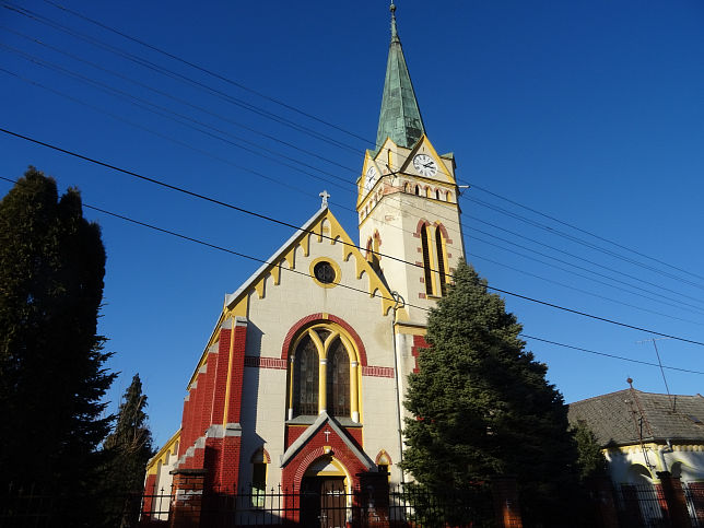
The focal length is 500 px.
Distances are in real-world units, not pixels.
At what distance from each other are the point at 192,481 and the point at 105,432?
734cm

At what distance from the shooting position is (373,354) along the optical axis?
2109 cm

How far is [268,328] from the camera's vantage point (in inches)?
778

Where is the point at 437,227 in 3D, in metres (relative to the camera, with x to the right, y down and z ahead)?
(4.49, -1.89, 26.12)

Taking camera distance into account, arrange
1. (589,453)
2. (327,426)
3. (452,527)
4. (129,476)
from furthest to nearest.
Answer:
(129,476)
(589,453)
(327,426)
(452,527)

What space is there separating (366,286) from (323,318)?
2.73 metres

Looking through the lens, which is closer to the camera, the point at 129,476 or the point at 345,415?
the point at 345,415

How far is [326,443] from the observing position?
1809 cm

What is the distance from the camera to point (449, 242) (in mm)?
25891

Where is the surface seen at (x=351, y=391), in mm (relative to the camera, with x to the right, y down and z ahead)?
(-22, 5160, 20141)

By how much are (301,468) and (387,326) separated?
7089mm

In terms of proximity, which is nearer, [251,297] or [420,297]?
[251,297]

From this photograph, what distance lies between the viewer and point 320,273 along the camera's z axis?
21.7 metres

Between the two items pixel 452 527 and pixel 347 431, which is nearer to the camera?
pixel 452 527

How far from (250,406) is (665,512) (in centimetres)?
1806

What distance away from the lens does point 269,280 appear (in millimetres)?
20578

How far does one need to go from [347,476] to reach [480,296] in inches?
344

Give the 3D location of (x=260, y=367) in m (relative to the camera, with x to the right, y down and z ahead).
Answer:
(-3.47, 3.95, 18.97)

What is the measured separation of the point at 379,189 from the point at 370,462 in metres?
14.3

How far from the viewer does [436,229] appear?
26.1 metres

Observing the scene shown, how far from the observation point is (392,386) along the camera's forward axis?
2080 cm

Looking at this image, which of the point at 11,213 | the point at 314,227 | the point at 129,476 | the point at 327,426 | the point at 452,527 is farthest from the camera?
the point at 129,476

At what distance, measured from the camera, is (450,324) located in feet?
65.8
